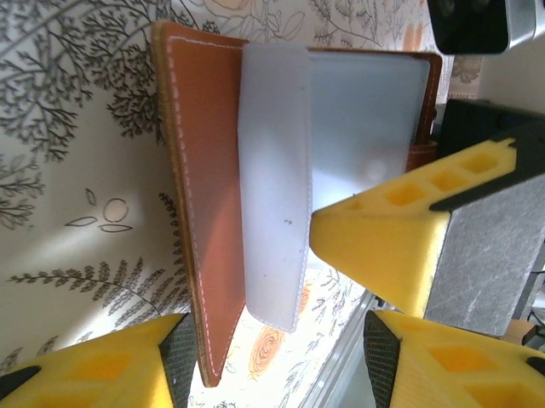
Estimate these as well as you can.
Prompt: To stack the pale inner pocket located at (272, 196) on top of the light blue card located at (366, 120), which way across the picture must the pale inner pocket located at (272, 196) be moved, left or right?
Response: right

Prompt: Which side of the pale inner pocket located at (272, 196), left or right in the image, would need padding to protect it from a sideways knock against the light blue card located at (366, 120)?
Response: right

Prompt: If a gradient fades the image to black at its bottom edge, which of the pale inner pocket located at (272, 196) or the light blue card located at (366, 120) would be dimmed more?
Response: the pale inner pocket

